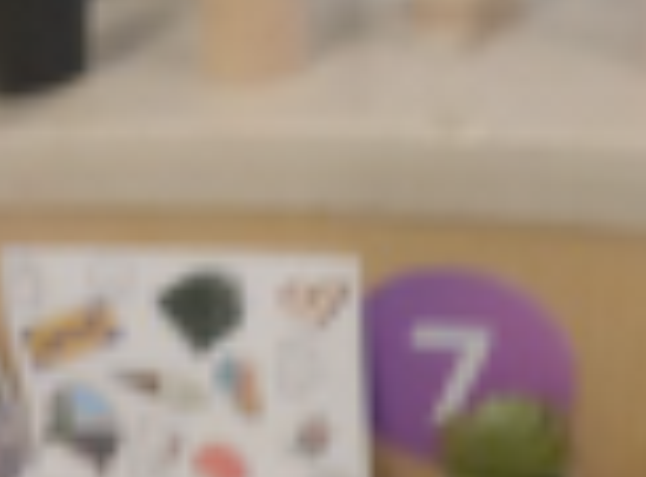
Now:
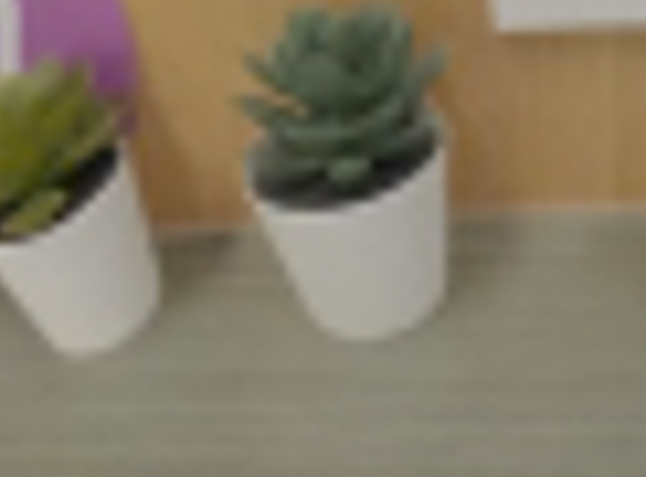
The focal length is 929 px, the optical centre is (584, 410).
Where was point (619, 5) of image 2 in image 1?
out of view
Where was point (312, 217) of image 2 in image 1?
out of view
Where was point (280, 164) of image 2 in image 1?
out of view
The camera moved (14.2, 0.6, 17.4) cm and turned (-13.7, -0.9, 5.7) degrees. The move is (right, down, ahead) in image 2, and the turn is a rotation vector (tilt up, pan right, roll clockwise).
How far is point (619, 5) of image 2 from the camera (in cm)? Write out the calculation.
In image 1: out of view, so can't triangulate
Depth by eye ≈ 24.9 cm
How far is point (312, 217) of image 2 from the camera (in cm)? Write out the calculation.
In image 1: out of view, so can't triangulate
Depth by eye ≈ 23.9 cm
